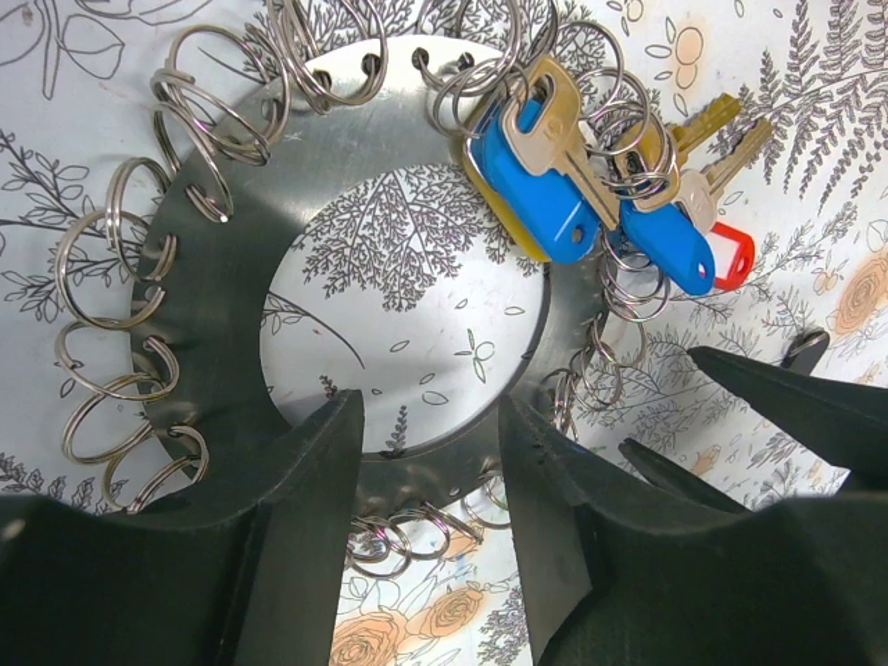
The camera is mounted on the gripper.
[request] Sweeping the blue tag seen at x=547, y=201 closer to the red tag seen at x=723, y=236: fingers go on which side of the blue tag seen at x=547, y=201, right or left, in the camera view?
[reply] Left
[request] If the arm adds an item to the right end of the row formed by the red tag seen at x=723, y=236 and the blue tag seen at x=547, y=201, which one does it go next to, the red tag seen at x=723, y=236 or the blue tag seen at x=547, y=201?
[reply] The red tag
